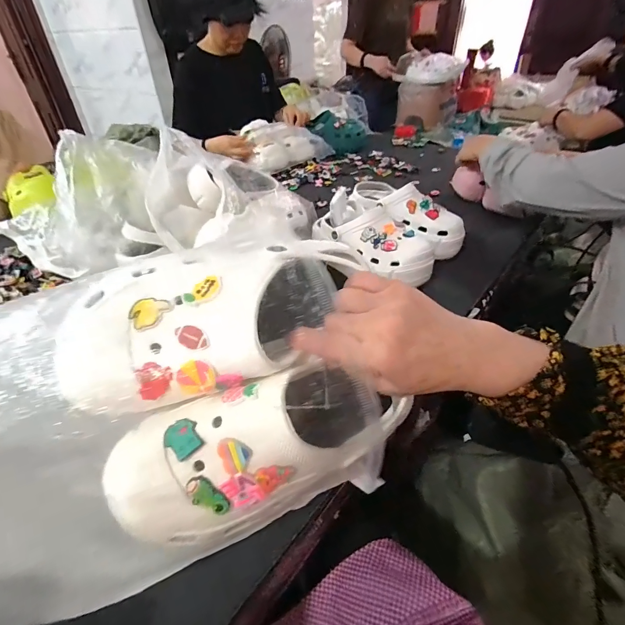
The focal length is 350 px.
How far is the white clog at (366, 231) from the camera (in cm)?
63.3
